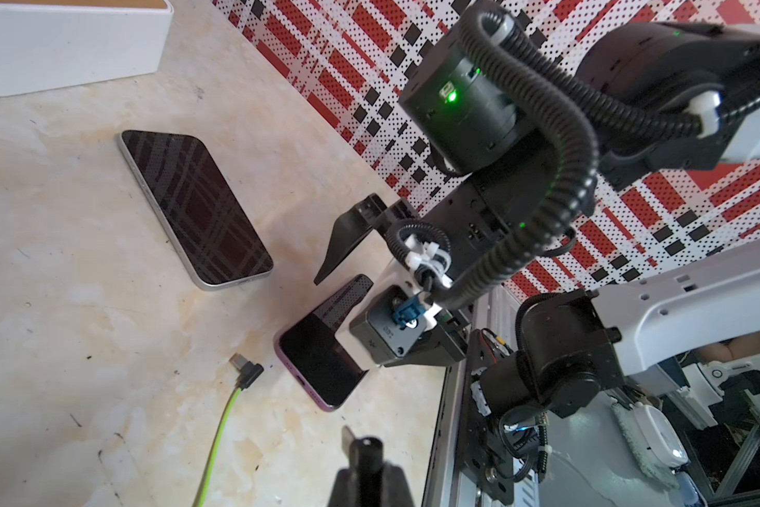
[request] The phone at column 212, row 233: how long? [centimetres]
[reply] ~15.0 centimetres
